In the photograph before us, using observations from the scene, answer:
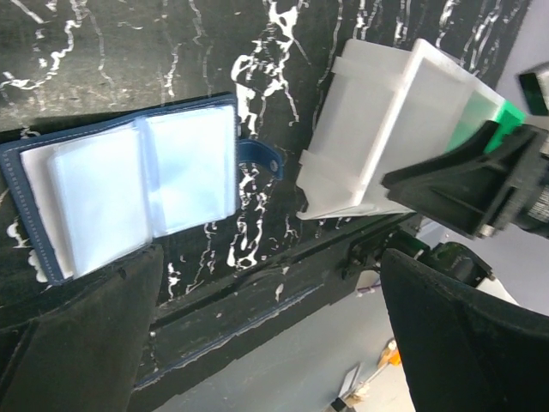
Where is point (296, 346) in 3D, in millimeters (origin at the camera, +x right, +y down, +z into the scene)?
(34, 218, 573)

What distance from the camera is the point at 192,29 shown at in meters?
0.241

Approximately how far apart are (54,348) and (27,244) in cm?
19.5

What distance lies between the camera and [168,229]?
0.292m

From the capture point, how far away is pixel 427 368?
0.103 metres

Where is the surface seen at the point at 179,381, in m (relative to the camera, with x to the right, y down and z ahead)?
(-0.106, 0.197, 0.413)

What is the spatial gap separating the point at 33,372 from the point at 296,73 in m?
0.294

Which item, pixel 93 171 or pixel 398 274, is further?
pixel 93 171

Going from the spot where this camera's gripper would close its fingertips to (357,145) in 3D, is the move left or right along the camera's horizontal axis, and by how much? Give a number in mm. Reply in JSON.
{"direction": "right", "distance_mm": 74}

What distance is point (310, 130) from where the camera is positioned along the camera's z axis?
14.25 inches

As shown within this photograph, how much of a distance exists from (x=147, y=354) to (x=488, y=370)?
0.355 meters

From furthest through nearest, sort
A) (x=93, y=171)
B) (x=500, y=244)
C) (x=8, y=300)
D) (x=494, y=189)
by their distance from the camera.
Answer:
1. (x=500, y=244)
2. (x=494, y=189)
3. (x=8, y=300)
4. (x=93, y=171)

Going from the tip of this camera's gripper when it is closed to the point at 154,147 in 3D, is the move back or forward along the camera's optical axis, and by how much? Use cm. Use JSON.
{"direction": "forward", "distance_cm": 10.3}

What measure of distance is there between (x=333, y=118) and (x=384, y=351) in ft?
2.547

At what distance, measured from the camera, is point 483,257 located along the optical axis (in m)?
0.780

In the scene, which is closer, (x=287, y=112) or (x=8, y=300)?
(x=8, y=300)

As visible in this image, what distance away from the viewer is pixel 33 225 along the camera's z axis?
225 millimetres

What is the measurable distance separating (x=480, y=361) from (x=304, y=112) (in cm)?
29.4

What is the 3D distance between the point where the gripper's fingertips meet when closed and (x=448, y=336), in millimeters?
75

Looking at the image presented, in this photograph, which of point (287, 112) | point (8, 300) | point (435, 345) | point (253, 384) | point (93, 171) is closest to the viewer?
point (435, 345)

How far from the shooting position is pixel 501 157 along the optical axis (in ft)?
0.930

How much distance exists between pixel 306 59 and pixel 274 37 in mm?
43

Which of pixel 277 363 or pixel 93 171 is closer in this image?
pixel 93 171

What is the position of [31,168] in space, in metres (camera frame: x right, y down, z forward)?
(-0.138, -0.021, 0.209)

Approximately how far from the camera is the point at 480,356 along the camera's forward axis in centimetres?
7.7

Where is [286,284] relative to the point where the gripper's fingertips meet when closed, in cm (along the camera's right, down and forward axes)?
(1.8, 8.1, 32.4)

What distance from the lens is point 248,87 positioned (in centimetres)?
29.2
